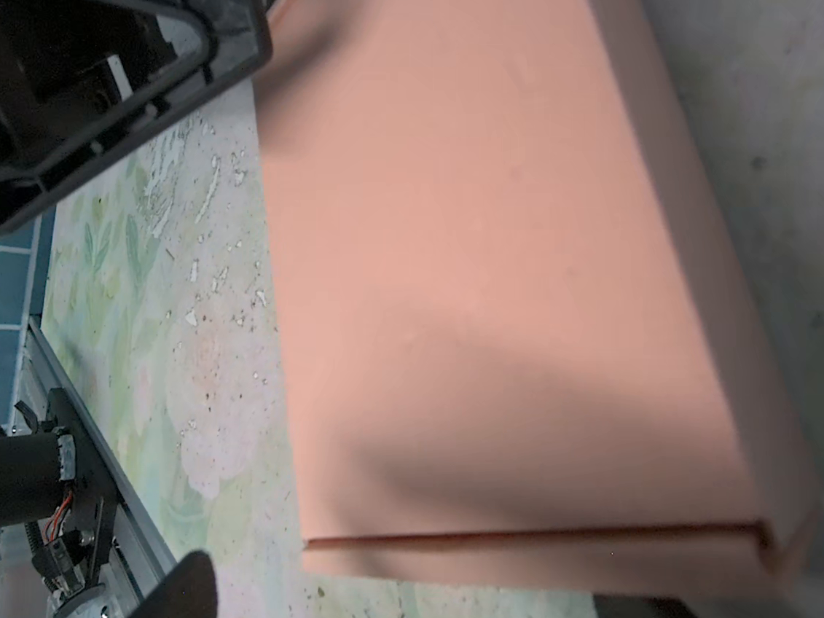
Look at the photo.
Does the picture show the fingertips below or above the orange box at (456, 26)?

Below

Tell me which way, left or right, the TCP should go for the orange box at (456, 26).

Right

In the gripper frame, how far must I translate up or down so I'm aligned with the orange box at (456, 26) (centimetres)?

9 cm up

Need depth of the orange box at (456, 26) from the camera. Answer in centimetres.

Approx. 10 cm

